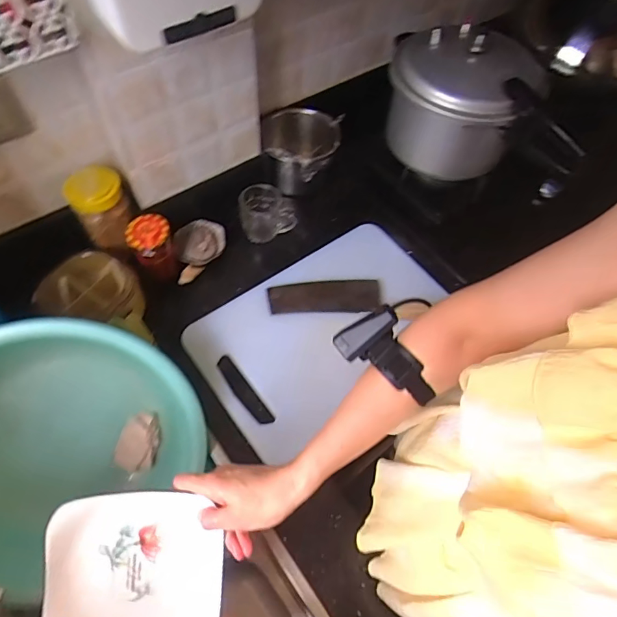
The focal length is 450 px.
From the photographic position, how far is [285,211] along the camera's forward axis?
84.8 cm

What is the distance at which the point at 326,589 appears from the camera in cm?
59.3

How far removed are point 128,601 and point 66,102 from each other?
0.643m

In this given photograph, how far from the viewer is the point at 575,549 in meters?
0.264

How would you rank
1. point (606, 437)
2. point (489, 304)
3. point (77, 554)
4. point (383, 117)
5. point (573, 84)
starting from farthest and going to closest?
point (383, 117) > point (573, 84) > point (77, 554) > point (489, 304) > point (606, 437)

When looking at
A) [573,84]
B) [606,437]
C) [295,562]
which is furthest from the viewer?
[573,84]

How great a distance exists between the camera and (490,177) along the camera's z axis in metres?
0.926

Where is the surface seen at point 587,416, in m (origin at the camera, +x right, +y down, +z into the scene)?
(0.170, 0.066, 0.275)

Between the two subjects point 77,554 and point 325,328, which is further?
point 325,328

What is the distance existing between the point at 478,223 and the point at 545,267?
54.5cm

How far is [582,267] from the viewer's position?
327 millimetres

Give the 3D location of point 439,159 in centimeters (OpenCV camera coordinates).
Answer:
(23.7, -27.0, 81.8)

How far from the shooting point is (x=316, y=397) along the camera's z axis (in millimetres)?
717

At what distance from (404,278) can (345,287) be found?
118 millimetres

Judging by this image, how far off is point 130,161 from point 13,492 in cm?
54.6

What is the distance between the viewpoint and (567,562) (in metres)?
0.266

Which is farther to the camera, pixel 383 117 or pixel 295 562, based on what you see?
pixel 383 117

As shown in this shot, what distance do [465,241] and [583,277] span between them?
0.563 metres

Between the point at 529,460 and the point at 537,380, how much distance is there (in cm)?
7.0

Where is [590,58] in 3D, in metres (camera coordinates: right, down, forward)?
(0.601, -0.533, 0.964)

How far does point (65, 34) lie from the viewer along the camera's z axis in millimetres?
497

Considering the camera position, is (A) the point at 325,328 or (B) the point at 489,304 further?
(A) the point at 325,328

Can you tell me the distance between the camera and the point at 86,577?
47.3 centimetres
